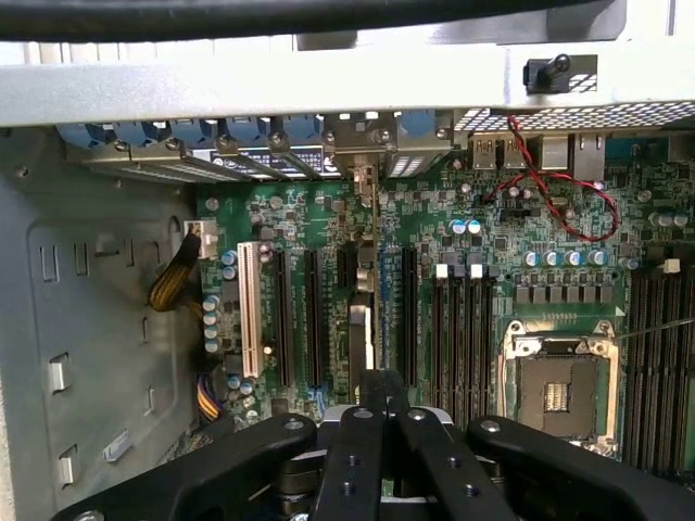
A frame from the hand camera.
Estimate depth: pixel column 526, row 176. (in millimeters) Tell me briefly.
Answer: Relative to the camera, pixel column 526, row 176 sits at a depth of 257 millimeters.
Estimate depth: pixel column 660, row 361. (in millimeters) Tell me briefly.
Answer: Relative to the camera, pixel column 660, row 361 sits at a depth of 270 millimeters.
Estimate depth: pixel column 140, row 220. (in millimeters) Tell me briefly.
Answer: Relative to the camera, pixel column 140, row 220 sits at a depth of 225 millimeters.
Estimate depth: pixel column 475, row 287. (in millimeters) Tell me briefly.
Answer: Relative to the camera, pixel column 475, row 287 sits at a depth of 267 millimeters.
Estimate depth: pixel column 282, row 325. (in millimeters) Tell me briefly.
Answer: Relative to the camera, pixel column 282, row 325 sits at a depth of 277 millimeters.
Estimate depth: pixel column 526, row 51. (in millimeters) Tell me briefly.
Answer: Relative to the camera, pixel column 526, row 51 sits at a depth of 114 millimeters.
